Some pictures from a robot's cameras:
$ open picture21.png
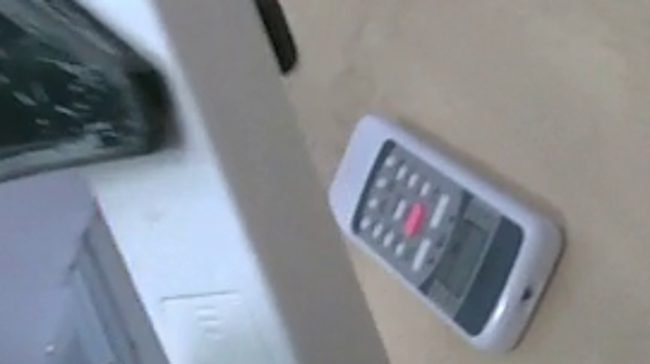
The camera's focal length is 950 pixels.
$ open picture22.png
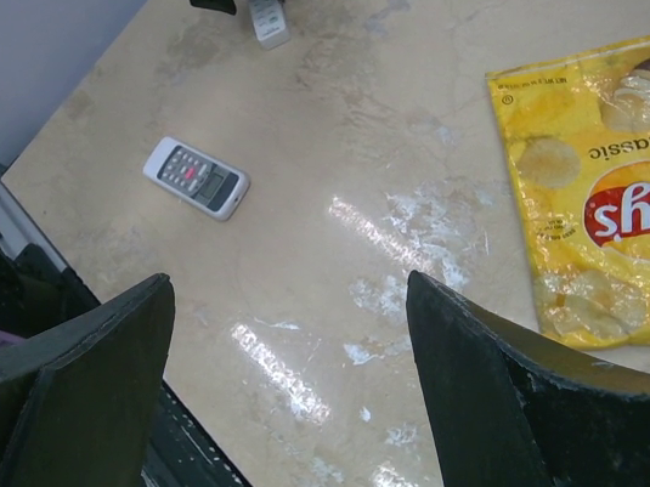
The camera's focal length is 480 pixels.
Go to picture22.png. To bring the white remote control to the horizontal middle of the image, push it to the right.
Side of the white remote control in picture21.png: right.
